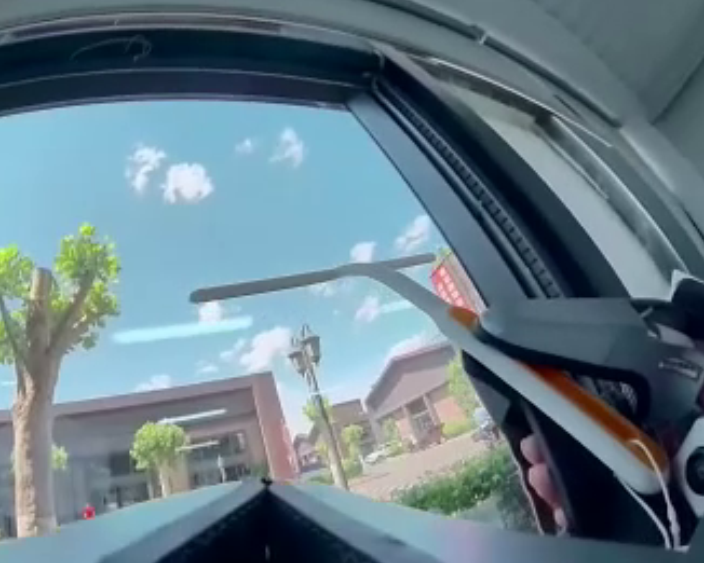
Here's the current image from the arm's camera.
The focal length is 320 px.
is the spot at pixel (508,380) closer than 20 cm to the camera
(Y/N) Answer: Y
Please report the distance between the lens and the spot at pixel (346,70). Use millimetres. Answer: 506 mm
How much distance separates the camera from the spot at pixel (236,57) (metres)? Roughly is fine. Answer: 0.41 m
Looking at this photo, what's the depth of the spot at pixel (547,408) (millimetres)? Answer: 128 mm
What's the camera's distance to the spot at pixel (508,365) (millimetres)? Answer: 143 mm
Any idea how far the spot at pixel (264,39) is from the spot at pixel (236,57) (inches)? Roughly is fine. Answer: 2 in
